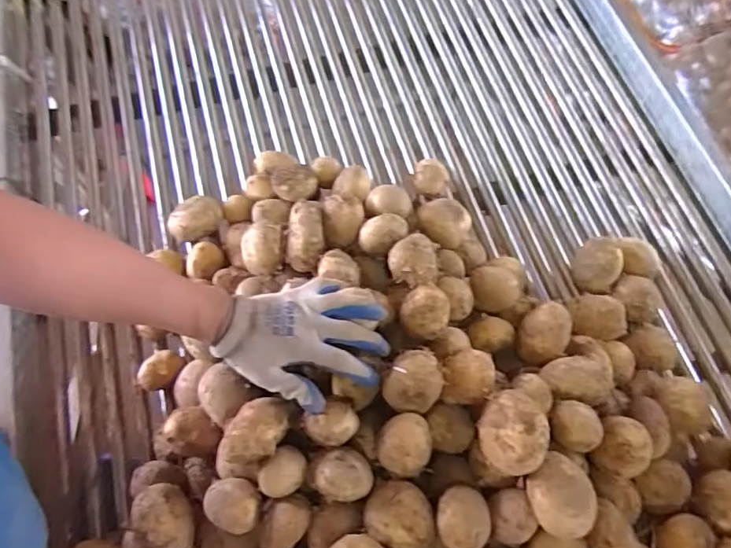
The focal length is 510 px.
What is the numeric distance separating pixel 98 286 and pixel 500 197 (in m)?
0.578

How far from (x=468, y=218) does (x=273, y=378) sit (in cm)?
35.1

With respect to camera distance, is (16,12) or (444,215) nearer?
(444,215)

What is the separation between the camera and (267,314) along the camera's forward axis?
0.526m

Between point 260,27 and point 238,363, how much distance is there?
680 millimetres

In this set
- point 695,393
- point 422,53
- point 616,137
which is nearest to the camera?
point 695,393

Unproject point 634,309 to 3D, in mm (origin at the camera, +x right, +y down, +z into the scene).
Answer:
(343, 45, 650)

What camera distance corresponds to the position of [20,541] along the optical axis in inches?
14.73

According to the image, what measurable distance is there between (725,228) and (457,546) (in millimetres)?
587

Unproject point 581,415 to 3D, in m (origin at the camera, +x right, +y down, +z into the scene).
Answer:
(0.211, 0.139, 0.501)

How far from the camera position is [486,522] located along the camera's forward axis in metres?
0.471

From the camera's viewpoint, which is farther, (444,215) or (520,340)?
(444,215)

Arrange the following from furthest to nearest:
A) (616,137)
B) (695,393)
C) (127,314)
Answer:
(616,137) > (695,393) > (127,314)

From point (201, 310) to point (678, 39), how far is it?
70.46 inches

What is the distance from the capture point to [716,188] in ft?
2.419

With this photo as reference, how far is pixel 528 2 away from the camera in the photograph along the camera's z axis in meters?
0.935

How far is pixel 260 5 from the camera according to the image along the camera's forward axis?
0.941m

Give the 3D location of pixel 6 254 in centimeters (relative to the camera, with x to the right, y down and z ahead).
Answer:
(-27.9, -1.5, 40.2)

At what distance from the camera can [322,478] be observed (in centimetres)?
48.9

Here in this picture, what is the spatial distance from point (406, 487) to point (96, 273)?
13.67 inches

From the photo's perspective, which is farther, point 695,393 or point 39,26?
point 39,26

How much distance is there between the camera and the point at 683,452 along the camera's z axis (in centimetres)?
57.9

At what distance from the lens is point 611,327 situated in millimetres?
625
